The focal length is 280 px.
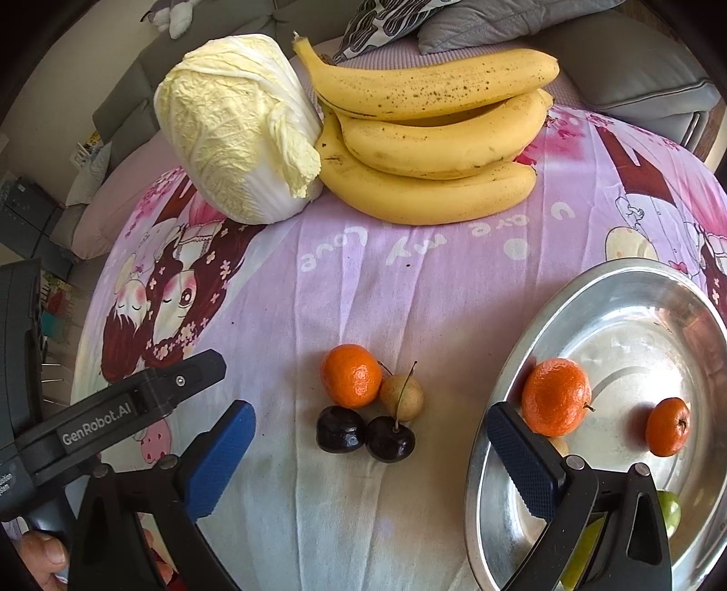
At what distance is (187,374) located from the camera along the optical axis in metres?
0.117

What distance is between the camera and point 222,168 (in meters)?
0.142

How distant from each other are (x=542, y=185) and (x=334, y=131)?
16.9cm

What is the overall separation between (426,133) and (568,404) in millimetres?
172

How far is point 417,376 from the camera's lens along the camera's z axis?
160 mm

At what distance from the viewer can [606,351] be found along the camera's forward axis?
0.421 feet

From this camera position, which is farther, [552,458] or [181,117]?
[181,117]

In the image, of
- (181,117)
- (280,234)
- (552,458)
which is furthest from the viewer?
(280,234)

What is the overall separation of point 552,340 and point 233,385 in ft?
0.711

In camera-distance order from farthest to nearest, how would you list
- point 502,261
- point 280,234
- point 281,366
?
point 280,234 → point 281,366 → point 502,261

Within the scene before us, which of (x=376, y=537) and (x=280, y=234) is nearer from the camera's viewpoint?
(x=376, y=537)

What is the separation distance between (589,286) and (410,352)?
11.3 cm

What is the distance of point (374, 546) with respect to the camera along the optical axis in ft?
0.423

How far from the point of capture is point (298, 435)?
0.168 metres

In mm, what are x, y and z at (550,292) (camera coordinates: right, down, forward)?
(114, -17, 147)

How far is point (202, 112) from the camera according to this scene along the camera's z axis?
10.2 cm

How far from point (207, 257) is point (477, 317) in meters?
0.259

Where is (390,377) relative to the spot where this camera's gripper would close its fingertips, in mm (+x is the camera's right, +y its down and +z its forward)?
(11, -5, 24)

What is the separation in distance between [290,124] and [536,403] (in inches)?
8.18

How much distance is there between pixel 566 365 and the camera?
0.364 feet

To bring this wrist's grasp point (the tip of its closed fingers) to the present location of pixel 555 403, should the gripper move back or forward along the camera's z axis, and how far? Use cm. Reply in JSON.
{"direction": "back", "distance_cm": 2.4}

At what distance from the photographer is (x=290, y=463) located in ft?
0.533

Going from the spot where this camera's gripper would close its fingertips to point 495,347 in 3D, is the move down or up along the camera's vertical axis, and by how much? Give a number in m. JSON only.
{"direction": "up", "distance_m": 0.021}

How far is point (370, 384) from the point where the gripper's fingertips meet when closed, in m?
0.018

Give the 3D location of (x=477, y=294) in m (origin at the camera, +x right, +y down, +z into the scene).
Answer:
(0.068, -0.016, 0.164)

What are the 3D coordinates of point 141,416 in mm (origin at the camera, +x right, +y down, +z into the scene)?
(-84, 36, 73)

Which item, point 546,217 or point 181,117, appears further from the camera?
point 546,217
